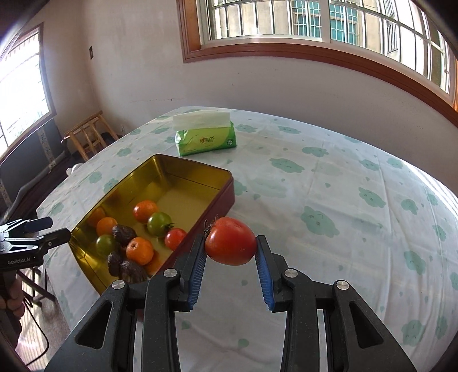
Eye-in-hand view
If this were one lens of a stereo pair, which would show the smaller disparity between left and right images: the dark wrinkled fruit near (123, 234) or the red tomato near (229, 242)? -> The dark wrinkled fruit.
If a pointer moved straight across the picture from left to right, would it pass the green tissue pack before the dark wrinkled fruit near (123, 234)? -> No.
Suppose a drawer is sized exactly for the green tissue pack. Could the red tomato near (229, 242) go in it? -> Yes.
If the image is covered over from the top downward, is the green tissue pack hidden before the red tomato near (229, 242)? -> Yes.
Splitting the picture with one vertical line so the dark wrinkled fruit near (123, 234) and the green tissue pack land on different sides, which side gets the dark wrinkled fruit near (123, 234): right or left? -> Left.
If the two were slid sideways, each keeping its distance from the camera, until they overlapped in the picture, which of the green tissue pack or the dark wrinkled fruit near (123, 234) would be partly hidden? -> The green tissue pack.
